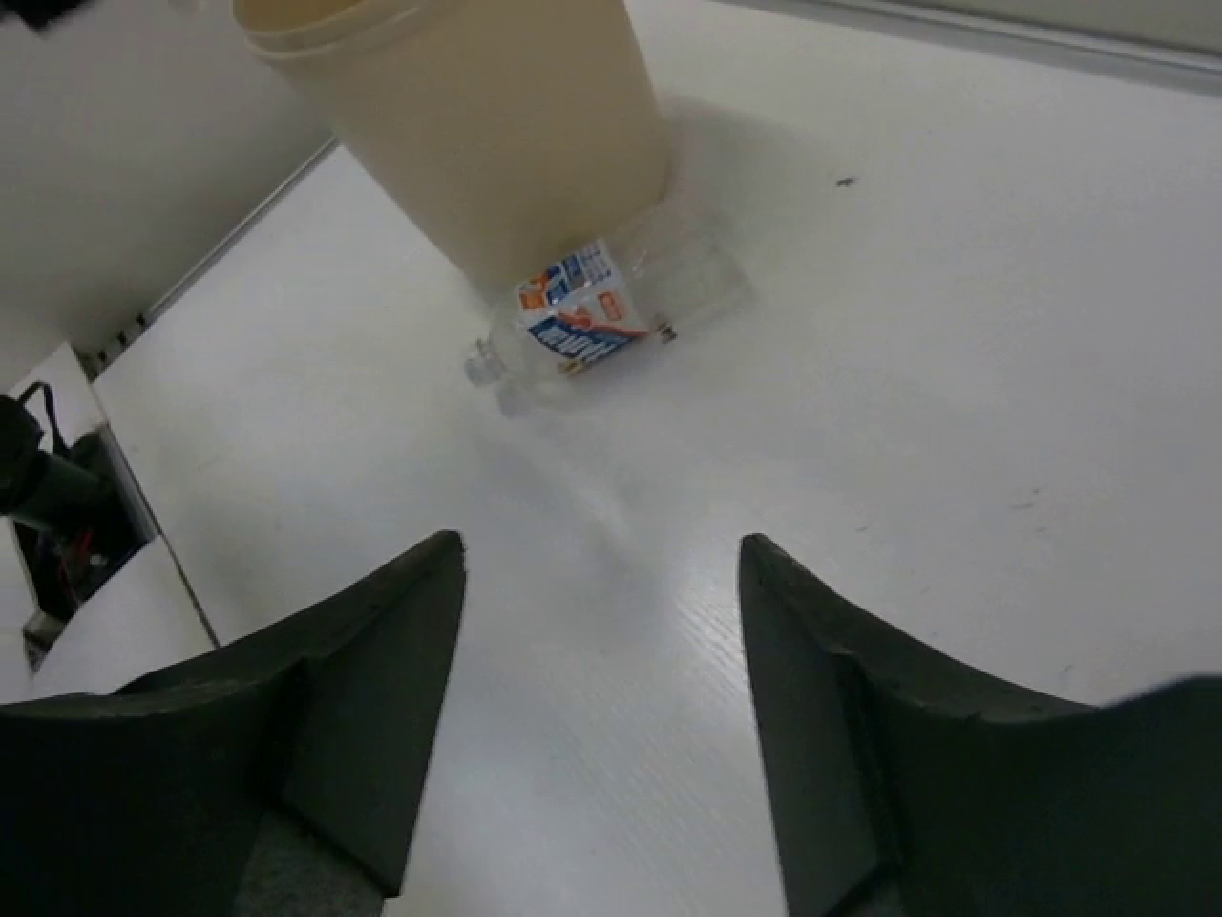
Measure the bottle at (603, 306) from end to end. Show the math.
Actual size ≈ 20.5 cm
Opposite edges: (471, 381), (715, 244)
Apparent size = √((715 - 471)² + (381 - 244)²) = 280 px
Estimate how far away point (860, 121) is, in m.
0.560
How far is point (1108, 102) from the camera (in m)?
0.484
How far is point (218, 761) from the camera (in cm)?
6.2
